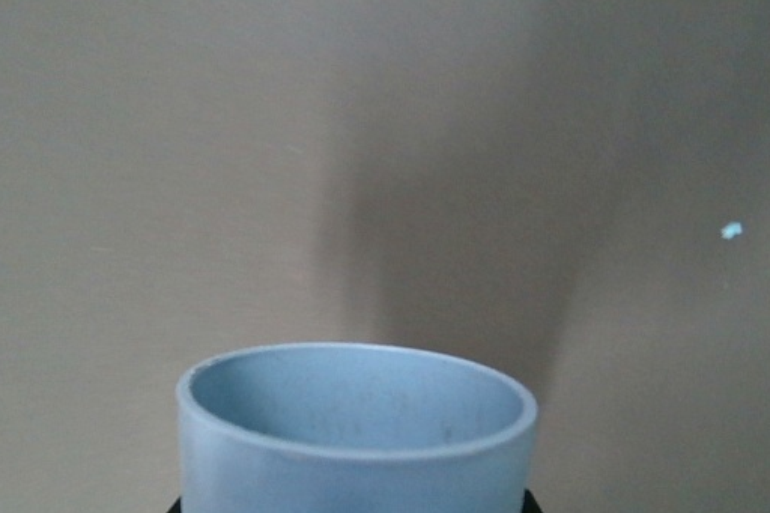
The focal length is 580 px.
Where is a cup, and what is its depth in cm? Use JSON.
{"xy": [354, 473], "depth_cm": 9.9}
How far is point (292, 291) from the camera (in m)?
0.224
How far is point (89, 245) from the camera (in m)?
0.220
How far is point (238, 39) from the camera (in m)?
0.201
